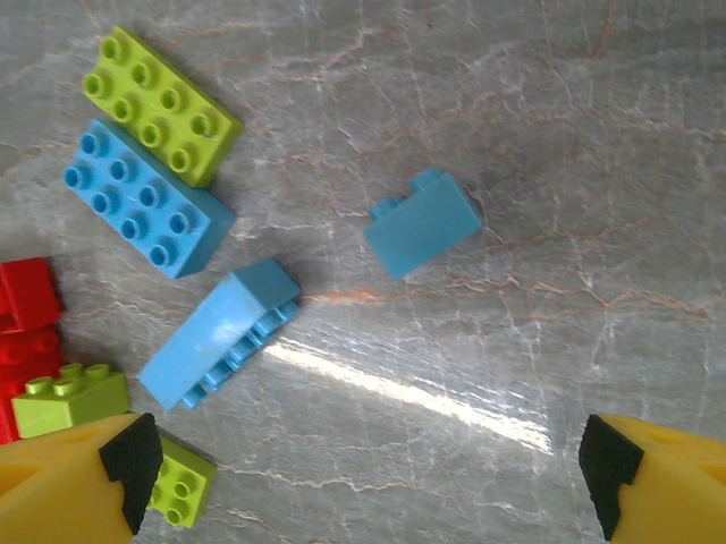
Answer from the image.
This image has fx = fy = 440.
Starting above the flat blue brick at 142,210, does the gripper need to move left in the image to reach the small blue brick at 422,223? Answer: No
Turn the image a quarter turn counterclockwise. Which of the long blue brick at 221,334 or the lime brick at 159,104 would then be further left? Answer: The lime brick
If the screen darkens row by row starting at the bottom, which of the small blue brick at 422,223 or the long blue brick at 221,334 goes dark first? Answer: The long blue brick
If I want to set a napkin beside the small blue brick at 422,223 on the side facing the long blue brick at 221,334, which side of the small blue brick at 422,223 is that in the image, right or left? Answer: Left
